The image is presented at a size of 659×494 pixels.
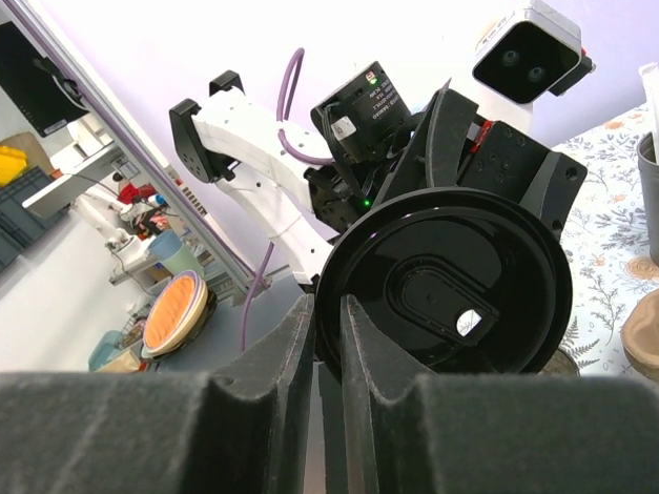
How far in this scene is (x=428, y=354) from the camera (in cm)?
16.1

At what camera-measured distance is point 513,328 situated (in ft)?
0.509

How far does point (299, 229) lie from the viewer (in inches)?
22.89

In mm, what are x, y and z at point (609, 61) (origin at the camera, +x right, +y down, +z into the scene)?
(540, -358, 789)

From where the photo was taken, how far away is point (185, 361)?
899 mm

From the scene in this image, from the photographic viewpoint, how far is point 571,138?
2.833 ft

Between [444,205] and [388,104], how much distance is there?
0.180 meters

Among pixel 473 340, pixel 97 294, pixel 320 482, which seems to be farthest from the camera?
pixel 97 294

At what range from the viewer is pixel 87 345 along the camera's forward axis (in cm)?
259.8

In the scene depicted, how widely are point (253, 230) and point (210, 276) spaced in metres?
0.248

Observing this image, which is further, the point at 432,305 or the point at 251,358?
the point at 432,305

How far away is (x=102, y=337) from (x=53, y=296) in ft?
1.333

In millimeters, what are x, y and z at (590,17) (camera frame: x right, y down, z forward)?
(477, -420, 749)

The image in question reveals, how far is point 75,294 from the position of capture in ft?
8.809

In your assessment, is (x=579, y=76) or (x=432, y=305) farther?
(x=579, y=76)

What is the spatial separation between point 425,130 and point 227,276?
3.046 feet

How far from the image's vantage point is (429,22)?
0.744 metres

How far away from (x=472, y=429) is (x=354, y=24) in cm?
82.5

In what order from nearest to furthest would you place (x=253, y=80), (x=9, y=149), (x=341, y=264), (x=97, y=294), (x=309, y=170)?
(x=341, y=264)
(x=309, y=170)
(x=253, y=80)
(x=9, y=149)
(x=97, y=294)

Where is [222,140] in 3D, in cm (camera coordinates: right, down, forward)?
(-12.0, -11.9, 46.3)

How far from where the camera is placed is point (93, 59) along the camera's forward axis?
2.512ft

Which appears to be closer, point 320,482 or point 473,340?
point 473,340

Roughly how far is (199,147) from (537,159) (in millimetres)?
385
